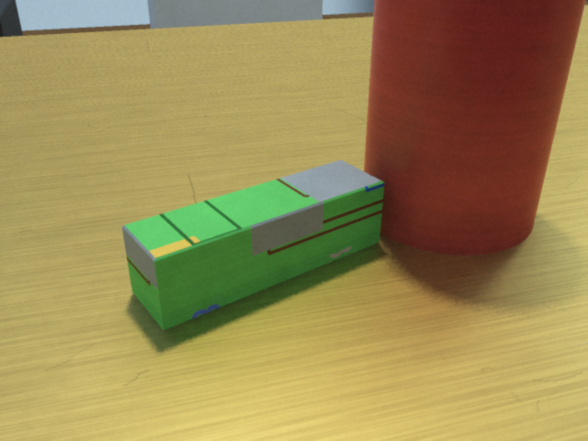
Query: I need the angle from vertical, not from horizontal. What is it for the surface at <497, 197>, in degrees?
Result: 0
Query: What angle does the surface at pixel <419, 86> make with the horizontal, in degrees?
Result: 90
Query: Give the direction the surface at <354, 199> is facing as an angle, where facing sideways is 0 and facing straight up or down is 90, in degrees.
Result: 0
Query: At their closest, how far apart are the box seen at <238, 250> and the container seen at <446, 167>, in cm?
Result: 0.7
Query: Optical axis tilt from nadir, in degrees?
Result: 61
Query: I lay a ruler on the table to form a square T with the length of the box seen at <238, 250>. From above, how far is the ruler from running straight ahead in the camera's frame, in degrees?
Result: 36
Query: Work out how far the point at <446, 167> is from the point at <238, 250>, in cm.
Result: 9.5
